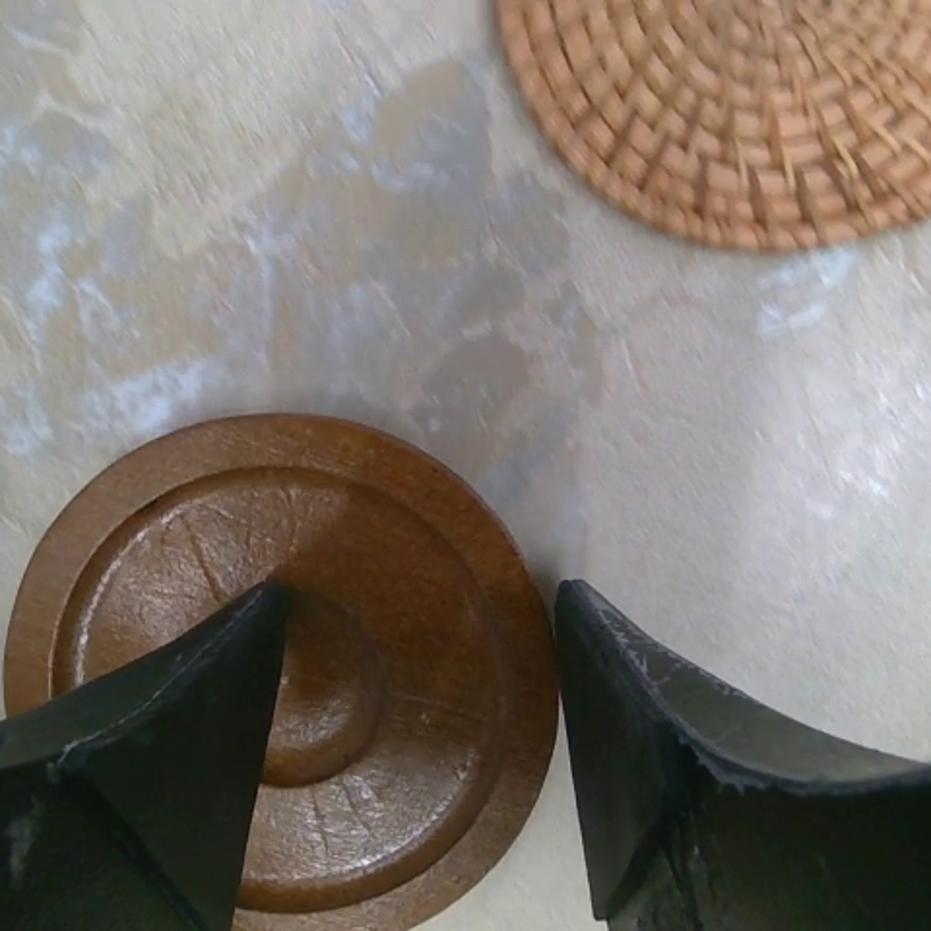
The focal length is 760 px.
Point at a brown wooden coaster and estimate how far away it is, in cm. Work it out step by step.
Position in the image: (416, 718)
Opposite edges: (105, 472), (503, 850)
Apparent size = sqrt((503 - 105)^2 + (850 - 472)^2) = 549 px
Physical size: about 10.6 cm
Distance from the camera = focal length * physical size / apparent size = 760 * 10.6 / 549 = 14.7 cm
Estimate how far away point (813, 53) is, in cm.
13.8
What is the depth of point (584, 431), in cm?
15.1
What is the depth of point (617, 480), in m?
0.15
